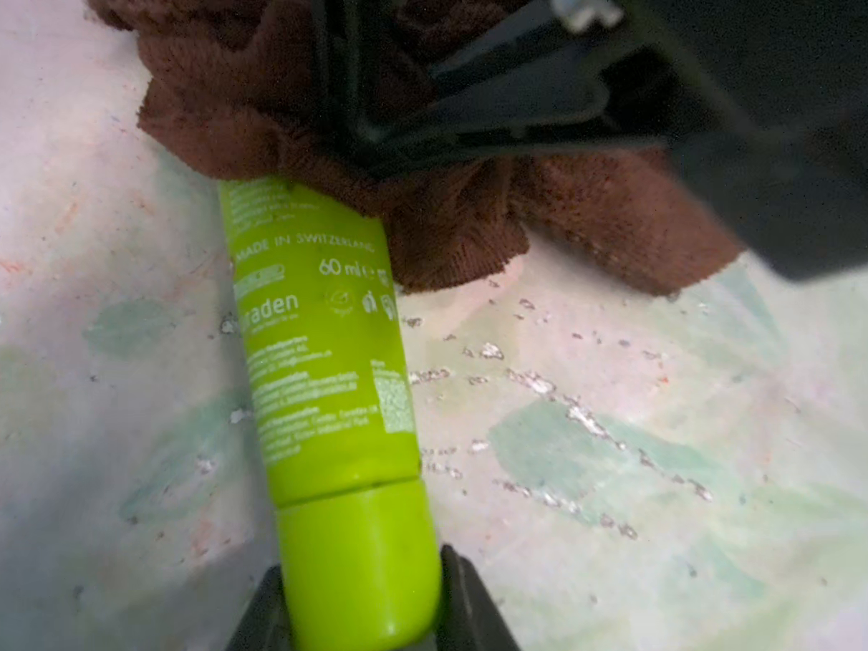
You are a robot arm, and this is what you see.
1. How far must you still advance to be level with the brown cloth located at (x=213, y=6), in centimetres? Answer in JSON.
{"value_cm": 4.8}
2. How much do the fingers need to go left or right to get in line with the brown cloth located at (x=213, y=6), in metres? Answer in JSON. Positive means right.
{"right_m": -0.031}
